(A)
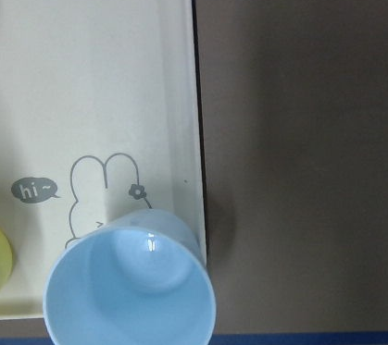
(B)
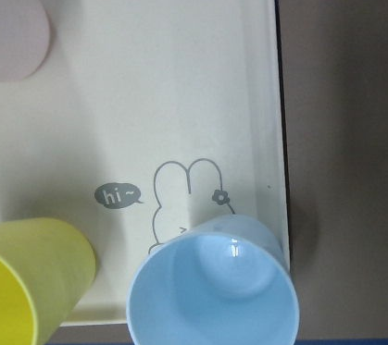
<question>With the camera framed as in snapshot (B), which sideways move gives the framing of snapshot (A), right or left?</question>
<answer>right</answer>
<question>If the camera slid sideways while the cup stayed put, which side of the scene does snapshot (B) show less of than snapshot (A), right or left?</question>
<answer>right</answer>
